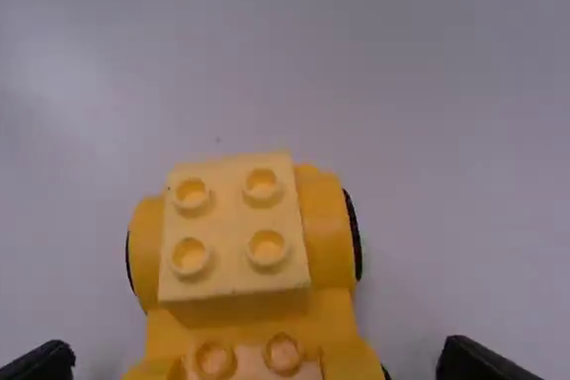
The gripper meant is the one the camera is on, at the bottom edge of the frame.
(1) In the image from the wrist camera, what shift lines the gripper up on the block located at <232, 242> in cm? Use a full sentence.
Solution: Move the gripper 0.6 cm to the left and 3.2 cm up.
